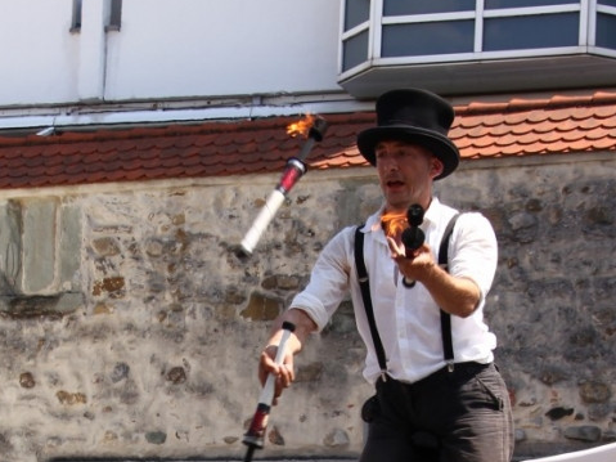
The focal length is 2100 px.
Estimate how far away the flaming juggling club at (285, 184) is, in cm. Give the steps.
Edge pixels: (314, 115), (238, 259)
Actual size ≈ 39.8 cm
Apparent size = √((314 − 238)² + (259 − 115)²) = 163 px
Distance = focal length × actual size / apparent size = 2100 × 39.8 / 163 = 512.8 cm
